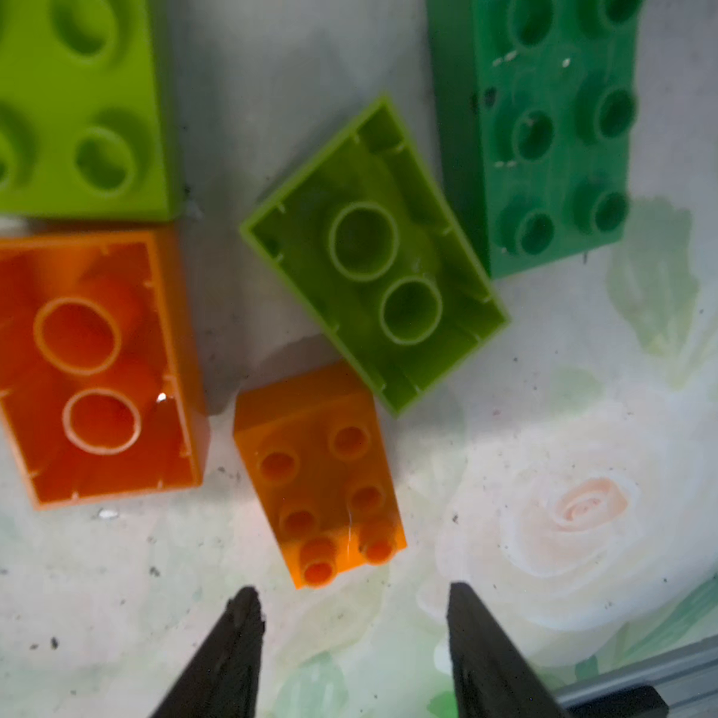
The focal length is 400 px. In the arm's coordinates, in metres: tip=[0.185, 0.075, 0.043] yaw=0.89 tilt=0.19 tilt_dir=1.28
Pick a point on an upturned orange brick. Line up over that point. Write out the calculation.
Upturned orange brick: at (77, 366)
Going straight down, the gripper lands at: (341, 571)
Offset right in the picture ≈ -0.048 m
Offset up in the picture ≈ 0.056 m
Picture right, in the arm's axes = (cos(yaw), sin(yaw)) = (cos(0.89), sin(0.89)) = (0.629, 0.777)
Picture up, in the arm's axes = (-sin(yaw), cos(yaw)) = (-0.777, 0.629)
Move = offset right × picture right + offset up × picture up = -0.048 × (0.629, 0.777) + 0.056 × (-0.777, 0.629) = (-0.074, -0.002) m
New position = tip + move = (0.185, 0.075) + (-0.074, -0.002) = (0.111, 0.073) m
Distance to move = √((-0.074)² + (-0.002)²) = 0.074 m
Already lined up (within 0.02 m)? 0.074 ≥ 0.02, so no
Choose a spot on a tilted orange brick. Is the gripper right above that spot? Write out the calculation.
Tilted orange brick: at (319, 474)
Going straight down, the gripper lands at: (341, 571)
Offset right in the picture ≈ -0.004 m
Offset up in the picture ≈ 0.026 m
Picture right, in the arm's axes = (cos(yaw), sin(yaw)) = (cos(0.89), sin(0.89)) = (0.629, 0.777)
Picture up, in the arm's axes = (-sin(yaw), cos(yaw)) = (-0.777, 0.629)
Move = offset right × picture right + offset up × picture up = -0.004 × (0.629, 0.777) + 0.026 × (-0.777, 0.629) = (-0.023, 0.013) m
New position = tip + move = (0.185, 0.075) + (-0.023, 0.013) = (0.162, 0.088) m
Distance to move = √((-0.023)² + 0.013²) = 0.026 m
Lined up (within 0.02 m)? 0.026 ≥ 0.02, so no
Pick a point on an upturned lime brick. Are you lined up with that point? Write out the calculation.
Upturned lime brick: at (373, 255)
Going straight down, the gripper lands at: (341, 571)
Offset right in the picture ≈ 0.006 m
Offset up in the picture ≈ 0.072 m
Picture right, in the arm's axes = (cos(yaw), sin(yaw)) = (cos(0.89), sin(0.89)) = (0.629, 0.777)
Picture up, in the arm's axes = (-sin(yaw), cos(yaw)) = (-0.777, 0.629)
Move = offset right × picture right + offset up × picture up = 0.006 × (0.629, 0.777) + 0.072 × (-0.777, 0.629) = (-0.052, 0.050) m
New position = tip + move = (0.185, 0.075) + (-0.052, 0.050) = (0.133, 0.125) m
Distance to move = √((-0.052)² + 0.050²) = 0.072 m
Lined up (within 0.02 m)? 0.072 ≥ 0.02, so no
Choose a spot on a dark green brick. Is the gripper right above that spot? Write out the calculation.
Dark green brick: at (547, 124)
Going straight down, the gripper lands at: (341, 571)
Offset right in the picture ≈ 0.038 m
Offset up in the picture ≈ 0.093 m
Picture right, in the arm's axes = (cos(yaw), sin(yaw)) = (cos(0.89), sin(0.89)) = (0.629, 0.777)
Picture up, in the arm's axes = (-sin(yaw), cos(yaw)) = (-0.777, 0.629)
Move = offset right × picture right + offset up × picture up = 0.038 × (0.629, 0.777) + 0.093 × (-0.777, 0.629) = (-0.048, 0.088) m
New position = tip + move = (0.185, 0.075) + (-0.048, 0.088) = (0.137, 0.163) m
Distance to move = √((-0.048)² + 0.088²) = 0.100 m
Lined up (within 0.02 m)? 0.100 ≥ 0.02, so no
